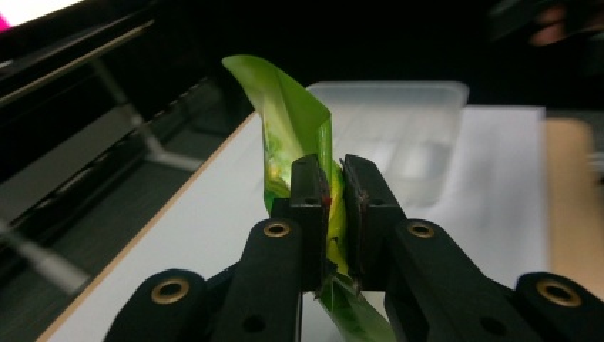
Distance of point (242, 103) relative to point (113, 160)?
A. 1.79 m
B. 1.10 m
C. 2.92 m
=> B
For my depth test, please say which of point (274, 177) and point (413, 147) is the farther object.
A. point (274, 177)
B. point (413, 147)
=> B
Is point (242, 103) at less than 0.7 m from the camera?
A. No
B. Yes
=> A
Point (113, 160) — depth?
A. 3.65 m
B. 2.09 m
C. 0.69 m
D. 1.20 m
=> B
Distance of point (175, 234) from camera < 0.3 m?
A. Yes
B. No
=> B
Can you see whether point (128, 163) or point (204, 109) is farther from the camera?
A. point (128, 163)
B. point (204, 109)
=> B
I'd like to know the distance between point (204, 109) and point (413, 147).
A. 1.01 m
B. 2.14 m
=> B
